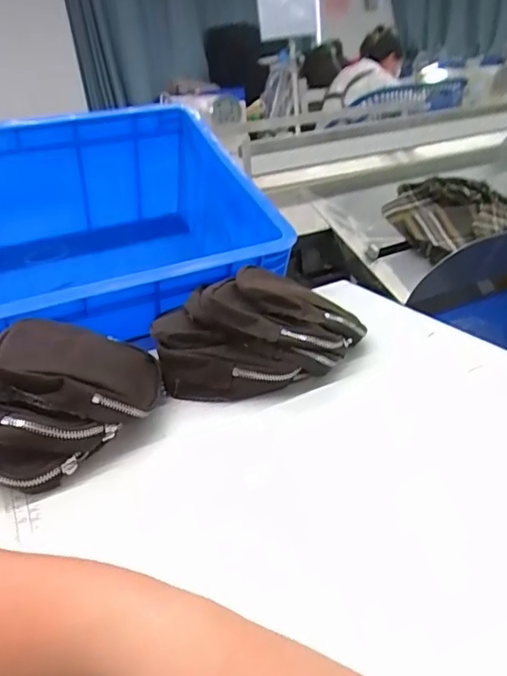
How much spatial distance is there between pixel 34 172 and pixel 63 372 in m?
0.56

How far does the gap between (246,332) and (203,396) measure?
0.229 feet

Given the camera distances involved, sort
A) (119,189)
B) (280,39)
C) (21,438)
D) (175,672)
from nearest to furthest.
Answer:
1. (175,672)
2. (21,438)
3. (119,189)
4. (280,39)

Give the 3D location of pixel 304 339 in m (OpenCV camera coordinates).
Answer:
(0.047, 0.002, 0.488)

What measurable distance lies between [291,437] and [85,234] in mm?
603

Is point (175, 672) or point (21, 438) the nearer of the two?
point (175, 672)

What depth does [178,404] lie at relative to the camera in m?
0.49

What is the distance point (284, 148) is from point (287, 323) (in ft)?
2.60

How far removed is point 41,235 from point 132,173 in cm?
18.8

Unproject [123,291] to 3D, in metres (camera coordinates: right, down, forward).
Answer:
(-0.139, -0.050, 0.570)

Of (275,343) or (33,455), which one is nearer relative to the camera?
(33,455)

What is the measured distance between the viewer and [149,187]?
95.3cm

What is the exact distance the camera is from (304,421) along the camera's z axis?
0.47m

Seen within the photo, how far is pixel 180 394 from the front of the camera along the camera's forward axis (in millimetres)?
482

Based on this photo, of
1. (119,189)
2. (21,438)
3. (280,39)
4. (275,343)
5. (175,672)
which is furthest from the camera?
(280,39)

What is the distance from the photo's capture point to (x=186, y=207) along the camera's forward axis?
922 millimetres

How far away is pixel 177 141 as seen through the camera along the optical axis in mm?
882

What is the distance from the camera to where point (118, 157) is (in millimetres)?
876

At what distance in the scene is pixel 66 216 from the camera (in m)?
0.97

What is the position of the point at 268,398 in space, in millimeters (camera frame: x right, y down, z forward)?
(13, 54, 476)

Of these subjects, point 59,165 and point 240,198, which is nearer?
point 240,198

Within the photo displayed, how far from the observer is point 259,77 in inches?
97.38

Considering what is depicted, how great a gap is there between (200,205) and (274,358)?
1.589 ft
